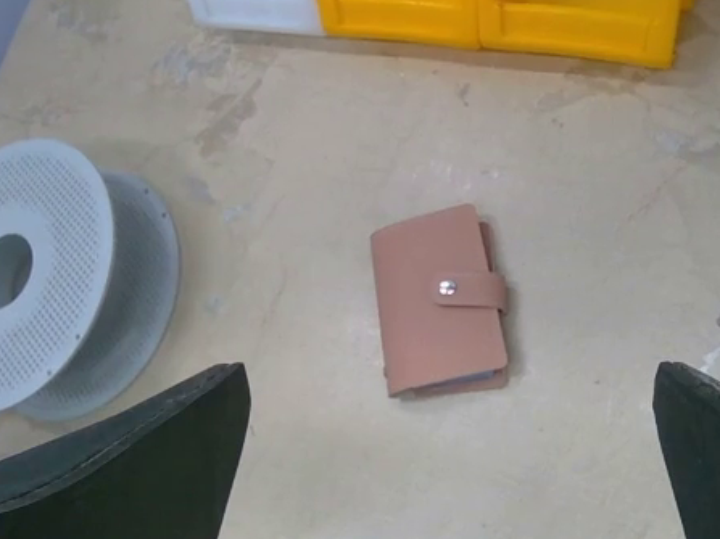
Measured at the fingertips, my distance to the pinkish-tan leather card holder near (440, 285) is 10.6 inches.
